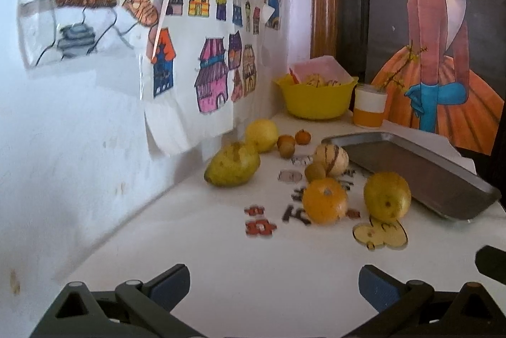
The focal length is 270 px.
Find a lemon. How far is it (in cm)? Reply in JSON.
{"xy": [261, 134], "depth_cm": 41.2}
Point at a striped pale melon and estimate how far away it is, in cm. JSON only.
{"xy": [331, 158], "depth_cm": 34.1}
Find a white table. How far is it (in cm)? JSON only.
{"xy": [165, 233], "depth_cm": 24.3}
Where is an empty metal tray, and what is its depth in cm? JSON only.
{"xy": [415, 172], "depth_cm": 39.6}
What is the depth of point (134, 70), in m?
0.218
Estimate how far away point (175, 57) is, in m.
0.266
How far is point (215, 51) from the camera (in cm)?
32.6
